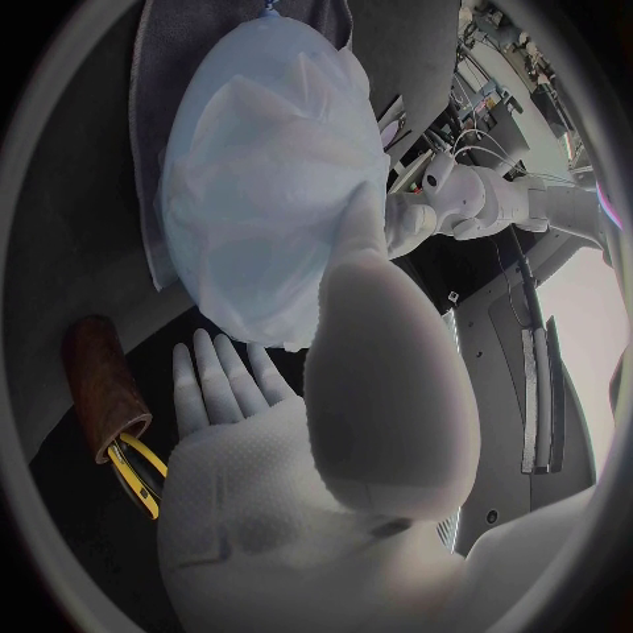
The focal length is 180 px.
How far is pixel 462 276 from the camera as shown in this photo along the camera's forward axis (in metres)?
2.080

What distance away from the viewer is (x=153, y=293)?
0.183 metres

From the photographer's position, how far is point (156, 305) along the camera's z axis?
0.656 ft

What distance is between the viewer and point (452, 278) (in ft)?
7.147

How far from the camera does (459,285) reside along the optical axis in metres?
2.155
